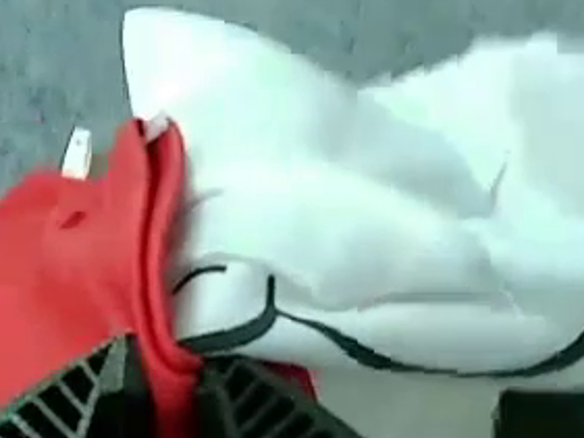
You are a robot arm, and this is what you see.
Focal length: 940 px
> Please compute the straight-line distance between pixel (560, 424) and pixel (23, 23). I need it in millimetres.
My estimate is 260 mm.
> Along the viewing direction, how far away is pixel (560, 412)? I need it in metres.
0.246 m, roughly.
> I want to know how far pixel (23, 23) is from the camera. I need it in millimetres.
Approximately 381 mm.
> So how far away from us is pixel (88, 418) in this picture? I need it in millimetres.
It's about 112 mm away.
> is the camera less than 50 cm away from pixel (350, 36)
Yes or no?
Yes.
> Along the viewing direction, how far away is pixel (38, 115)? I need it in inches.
14.3 in.
